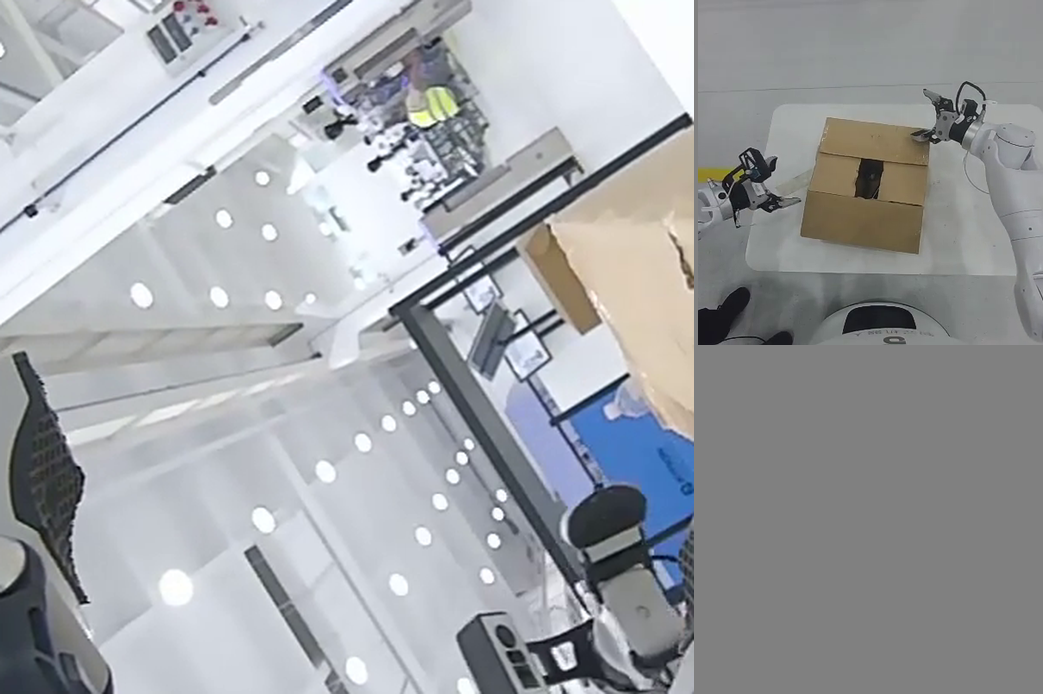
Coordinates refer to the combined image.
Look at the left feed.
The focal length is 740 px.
Looking through the camera, the surface at (93, 120) is about 4.37 m away.
distance from the surface at (159, 128) to the surface at (93, 120) is roughly 0.36 m
The straight-line distance between the surface at (24, 245) and the surface at (285, 210) is 2.69 m.
The depth of the surface at (285, 210) is 6.73 m.
The scene depth at the surface at (159, 128) is 4.43 m.
